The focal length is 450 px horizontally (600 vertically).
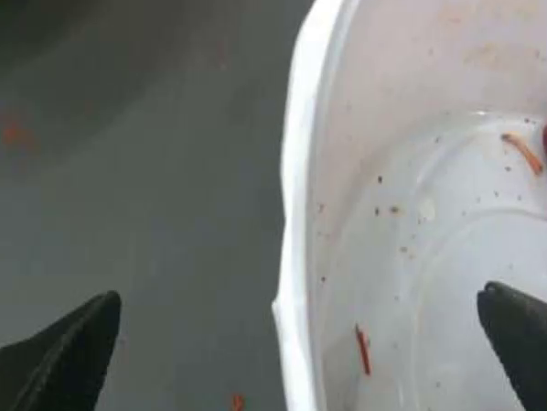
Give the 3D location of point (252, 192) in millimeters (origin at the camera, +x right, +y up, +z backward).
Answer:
(-8, 3, -179)

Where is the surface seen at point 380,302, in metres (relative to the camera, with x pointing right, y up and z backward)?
(0.041, -0.029, -0.172)

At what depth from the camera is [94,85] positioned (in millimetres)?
183

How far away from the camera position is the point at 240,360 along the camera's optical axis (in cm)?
15.7

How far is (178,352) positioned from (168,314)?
1.1cm

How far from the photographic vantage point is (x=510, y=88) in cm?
19.9

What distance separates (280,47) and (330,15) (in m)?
0.109

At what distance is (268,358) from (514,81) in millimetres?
139

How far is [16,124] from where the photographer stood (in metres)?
0.171

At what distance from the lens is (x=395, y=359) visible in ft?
0.544

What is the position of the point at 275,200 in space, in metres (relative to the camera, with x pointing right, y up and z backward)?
(0.001, 0.001, -0.179)

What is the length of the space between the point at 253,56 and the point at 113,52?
60 mm

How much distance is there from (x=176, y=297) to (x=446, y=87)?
12.8 centimetres

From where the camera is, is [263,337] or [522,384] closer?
[522,384]

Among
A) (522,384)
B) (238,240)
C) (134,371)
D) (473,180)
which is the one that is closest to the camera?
(522,384)

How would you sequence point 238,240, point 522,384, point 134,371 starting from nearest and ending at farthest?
point 522,384
point 134,371
point 238,240

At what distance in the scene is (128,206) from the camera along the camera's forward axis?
16.8cm

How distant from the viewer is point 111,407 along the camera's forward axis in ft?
0.475

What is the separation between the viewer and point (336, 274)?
0.172 meters

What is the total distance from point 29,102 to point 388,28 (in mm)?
136

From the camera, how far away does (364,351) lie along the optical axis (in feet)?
0.540

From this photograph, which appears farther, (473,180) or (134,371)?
(473,180)
